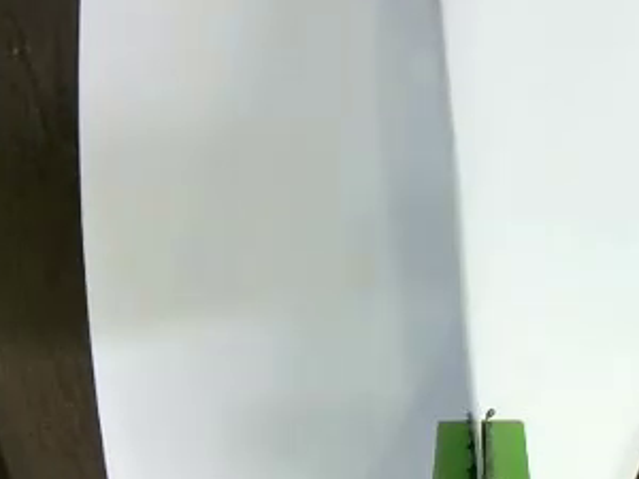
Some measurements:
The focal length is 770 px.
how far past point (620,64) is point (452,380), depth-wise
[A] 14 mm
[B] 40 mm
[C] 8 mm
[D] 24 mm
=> [B] 40 mm
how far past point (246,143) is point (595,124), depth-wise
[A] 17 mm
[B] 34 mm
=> [B] 34 mm
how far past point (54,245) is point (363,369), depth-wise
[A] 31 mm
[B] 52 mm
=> [B] 52 mm
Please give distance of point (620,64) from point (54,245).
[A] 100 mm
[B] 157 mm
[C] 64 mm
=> [B] 157 mm
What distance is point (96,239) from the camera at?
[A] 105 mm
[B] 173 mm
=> [B] 173 mm
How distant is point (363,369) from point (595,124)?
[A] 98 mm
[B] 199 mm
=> [A] 98 mm
